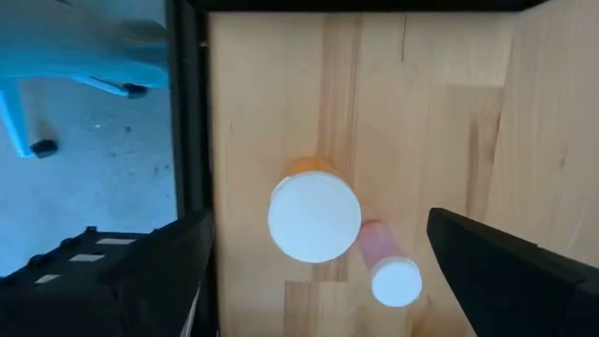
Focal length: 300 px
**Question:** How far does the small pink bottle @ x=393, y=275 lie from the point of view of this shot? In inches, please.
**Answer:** approx. 6.1in

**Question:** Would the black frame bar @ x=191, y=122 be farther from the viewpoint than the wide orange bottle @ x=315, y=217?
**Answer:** yes

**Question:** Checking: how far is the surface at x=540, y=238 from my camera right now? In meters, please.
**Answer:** approx. 0.215m

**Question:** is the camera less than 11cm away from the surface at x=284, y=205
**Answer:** no

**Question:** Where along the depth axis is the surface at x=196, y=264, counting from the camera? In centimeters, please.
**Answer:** approx. 8.9cm

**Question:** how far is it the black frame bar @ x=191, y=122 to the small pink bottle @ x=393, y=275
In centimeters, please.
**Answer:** approx. 15.8cm

